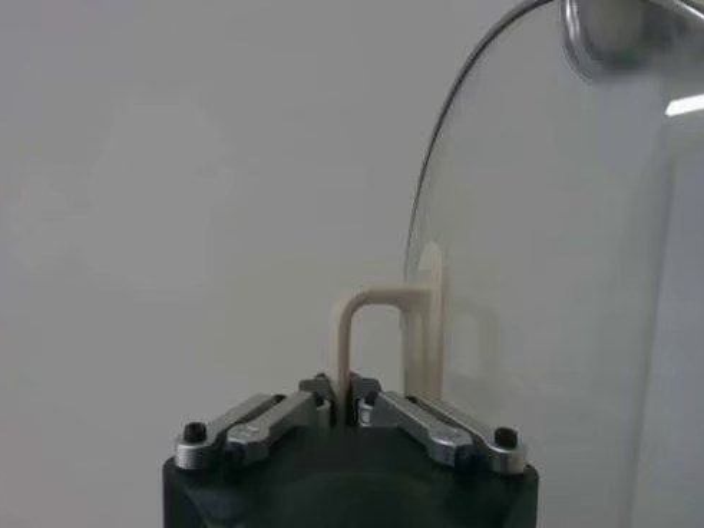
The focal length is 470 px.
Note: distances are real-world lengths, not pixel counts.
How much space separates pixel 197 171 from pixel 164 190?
0.048 meters

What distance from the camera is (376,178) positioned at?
1.855 ft

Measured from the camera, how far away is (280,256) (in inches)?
22.66

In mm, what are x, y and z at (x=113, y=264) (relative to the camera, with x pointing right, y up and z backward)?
(-303, -1, -577)

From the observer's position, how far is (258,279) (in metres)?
0.579

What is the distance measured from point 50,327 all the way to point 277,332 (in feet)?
0.983

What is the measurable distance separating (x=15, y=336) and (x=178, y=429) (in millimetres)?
249

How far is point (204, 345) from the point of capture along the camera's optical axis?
58.7 cm

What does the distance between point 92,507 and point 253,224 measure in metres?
0.442

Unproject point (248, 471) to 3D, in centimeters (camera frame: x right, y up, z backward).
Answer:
(-3.2, -6.5, -14.5)

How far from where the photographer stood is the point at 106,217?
57.0 centimetres

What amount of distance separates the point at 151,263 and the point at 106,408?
20.4 cm

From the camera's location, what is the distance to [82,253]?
0.575 meters

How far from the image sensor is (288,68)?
551 millimetres

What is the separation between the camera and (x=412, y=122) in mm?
558

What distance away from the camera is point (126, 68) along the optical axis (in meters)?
0.542

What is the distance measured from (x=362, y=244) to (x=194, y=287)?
0.217 m

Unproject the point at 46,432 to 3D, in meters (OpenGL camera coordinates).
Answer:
(-0.410, -0.226, -0.599)
